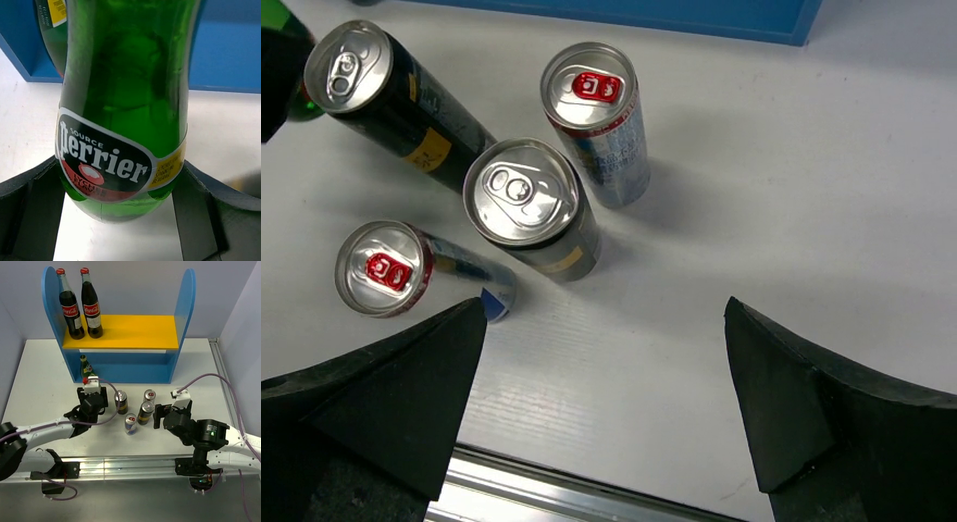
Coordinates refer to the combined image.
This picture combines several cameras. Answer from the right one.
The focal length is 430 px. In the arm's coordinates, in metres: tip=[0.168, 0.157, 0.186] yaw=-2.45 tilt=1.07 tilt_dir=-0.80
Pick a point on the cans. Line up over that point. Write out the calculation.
Cans: pixel (523, 206)
Going straight down, the gripper lands at: (649, 327)
Error right in the image ≈ -0.045 m
Error up in the image ≈ 0.050 m
Image right, in the arm's axes = (cos(yaw), sin(yaw)) = (cos(-2.45), sin(-2.45)) = (-0.770, -0.638)
Image up, in the arm's axes = (-sin(yaw), cos(yaw)) = (0.638, -0.770)
Move = error right · image right + error up · image up = -0.045 · (-0.770, -0.638) + 0.050 · (0.638, -0.770) = (0.067, -0.010) m
Target = tip + move = (0.168, 0.157) + (0.067, -0.010) = (0.235, 0.147) m
Distance to move = √(0.067² + (-0.010)²) = 0.068 m
Lined up already (within 0.02 m)? 0.068 ≥ 0.02, so no
